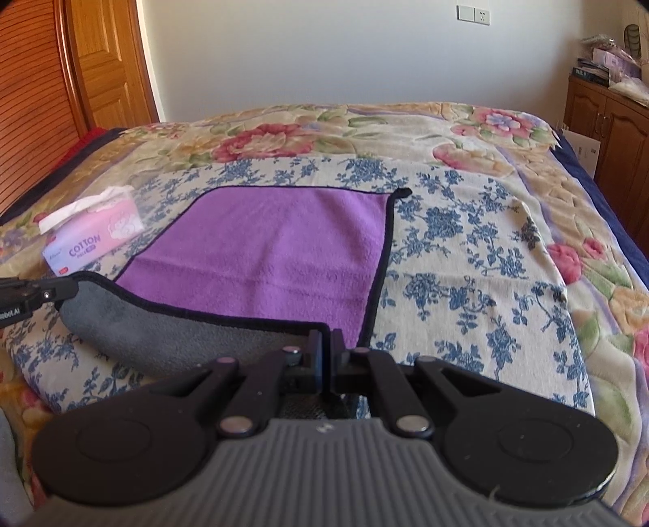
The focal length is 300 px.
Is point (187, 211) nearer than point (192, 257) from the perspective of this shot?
No

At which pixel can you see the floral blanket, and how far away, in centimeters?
(467, 243), 29.2 centimeters

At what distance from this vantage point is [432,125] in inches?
24.84

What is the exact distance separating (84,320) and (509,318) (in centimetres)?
34.2

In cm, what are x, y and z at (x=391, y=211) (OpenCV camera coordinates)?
(7.4, -6.3, 33.6)

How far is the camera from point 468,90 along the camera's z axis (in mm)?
1210

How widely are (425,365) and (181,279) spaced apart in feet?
0.85

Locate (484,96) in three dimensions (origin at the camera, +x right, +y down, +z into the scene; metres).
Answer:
(0.807, -0.869, 1.201)

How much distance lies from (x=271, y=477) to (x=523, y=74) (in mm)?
1747

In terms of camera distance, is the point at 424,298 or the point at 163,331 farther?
the point at 424,298

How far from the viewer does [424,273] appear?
265 millimetres

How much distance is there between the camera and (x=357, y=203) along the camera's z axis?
1.150 ft

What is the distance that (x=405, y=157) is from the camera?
0.51m

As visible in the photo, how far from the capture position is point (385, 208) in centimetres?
34.2

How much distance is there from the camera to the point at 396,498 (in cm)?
3.6

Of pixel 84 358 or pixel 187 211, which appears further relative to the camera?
pixel 187 211

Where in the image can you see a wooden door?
[106,61]

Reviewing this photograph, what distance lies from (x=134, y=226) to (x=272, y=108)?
0.64 m

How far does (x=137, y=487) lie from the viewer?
0.106 ft
